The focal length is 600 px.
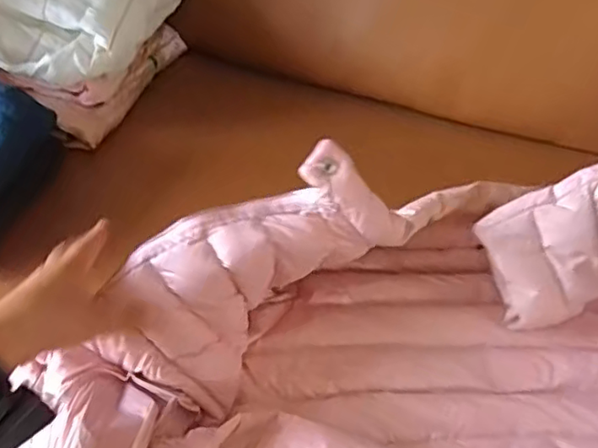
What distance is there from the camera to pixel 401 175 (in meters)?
0.819

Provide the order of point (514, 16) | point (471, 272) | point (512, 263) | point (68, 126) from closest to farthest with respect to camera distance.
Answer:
point (512, 263) < point (471, 272) < point (68, 126) < point (514, 16)

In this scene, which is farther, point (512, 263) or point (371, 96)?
point (371, 96)

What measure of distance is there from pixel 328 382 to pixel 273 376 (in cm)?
4.5

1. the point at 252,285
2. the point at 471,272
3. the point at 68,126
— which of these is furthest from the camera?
the point at 68,126

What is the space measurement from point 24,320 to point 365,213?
10.19 inches

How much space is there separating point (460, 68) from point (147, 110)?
380 millimetres

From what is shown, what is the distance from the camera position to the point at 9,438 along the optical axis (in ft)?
1.178

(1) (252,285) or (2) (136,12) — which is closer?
(1) (252,285)

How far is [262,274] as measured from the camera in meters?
0.477

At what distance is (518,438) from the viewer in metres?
0.490

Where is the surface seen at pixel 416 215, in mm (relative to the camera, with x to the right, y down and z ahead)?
(92, -4, 520)

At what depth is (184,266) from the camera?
1.438 ft

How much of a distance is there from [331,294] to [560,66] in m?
0.391

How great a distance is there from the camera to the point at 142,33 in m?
0.710

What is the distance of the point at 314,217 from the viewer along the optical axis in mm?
473

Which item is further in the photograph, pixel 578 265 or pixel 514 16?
pixel 514 16

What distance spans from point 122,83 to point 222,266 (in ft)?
1.238

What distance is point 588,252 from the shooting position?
1.751 ft

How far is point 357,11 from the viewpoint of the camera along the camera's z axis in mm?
761

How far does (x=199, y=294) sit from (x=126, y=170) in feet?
1.088

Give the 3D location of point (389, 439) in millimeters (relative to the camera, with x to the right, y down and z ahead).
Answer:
(71, 173, 482)

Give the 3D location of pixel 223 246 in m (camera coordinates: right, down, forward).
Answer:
(-0.057, 0.018, 0.447)
